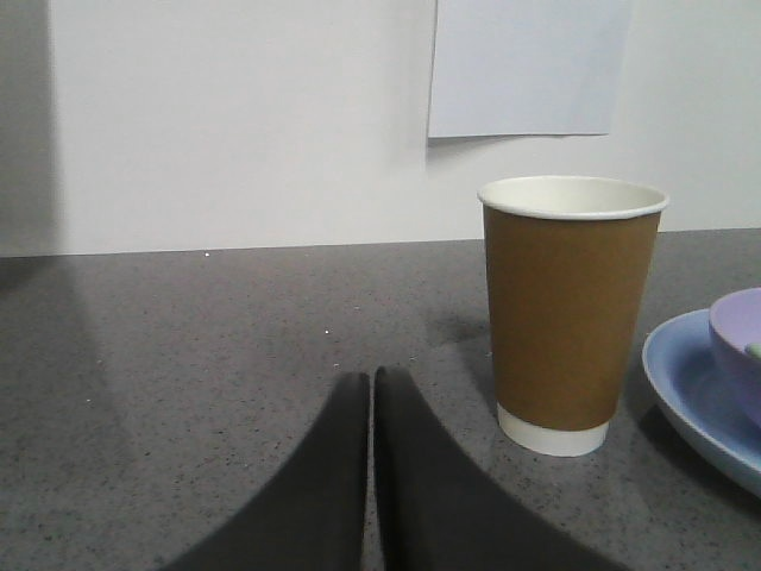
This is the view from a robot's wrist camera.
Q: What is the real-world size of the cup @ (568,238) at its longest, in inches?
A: Estimated 6in.
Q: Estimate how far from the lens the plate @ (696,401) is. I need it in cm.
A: That's 32cm.
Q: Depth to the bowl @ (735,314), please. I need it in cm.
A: Roughly 32cm from the viewpoint.
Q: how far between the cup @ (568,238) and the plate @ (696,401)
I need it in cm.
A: Around 13cm.
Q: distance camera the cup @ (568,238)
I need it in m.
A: Around 0.26m.
